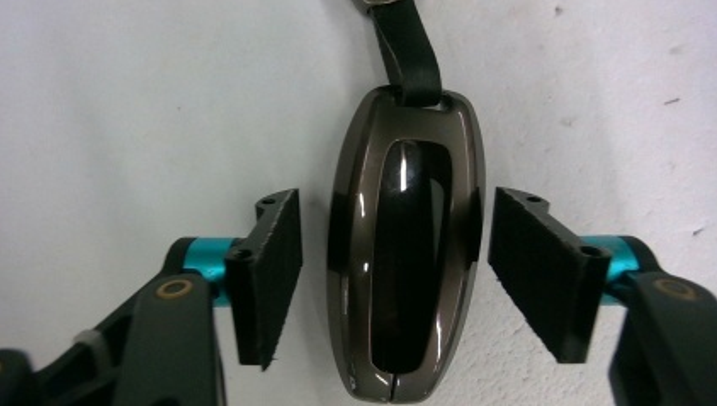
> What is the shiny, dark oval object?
Probably a key fob
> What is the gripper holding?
Nothing
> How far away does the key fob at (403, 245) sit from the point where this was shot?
About 9.8 cm.
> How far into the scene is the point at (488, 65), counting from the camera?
About 11.0 cm.
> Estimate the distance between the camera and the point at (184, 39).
About 10.7 cm.
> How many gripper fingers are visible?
Two
